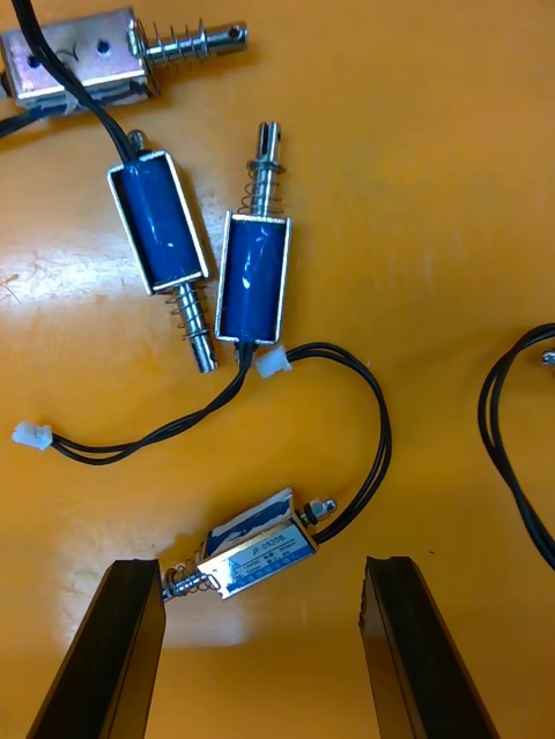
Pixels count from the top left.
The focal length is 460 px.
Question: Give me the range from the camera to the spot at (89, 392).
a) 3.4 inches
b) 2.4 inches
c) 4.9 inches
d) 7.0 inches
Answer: c

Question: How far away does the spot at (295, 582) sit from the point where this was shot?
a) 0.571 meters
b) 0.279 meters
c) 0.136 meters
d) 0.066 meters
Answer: c

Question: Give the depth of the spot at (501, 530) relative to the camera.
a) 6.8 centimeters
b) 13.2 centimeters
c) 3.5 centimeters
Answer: b

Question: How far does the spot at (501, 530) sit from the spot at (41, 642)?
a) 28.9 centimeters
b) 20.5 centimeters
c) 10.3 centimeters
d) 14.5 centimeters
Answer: d

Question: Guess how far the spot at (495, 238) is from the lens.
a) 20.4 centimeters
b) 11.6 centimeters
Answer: b

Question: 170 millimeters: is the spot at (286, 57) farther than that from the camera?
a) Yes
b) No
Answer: b

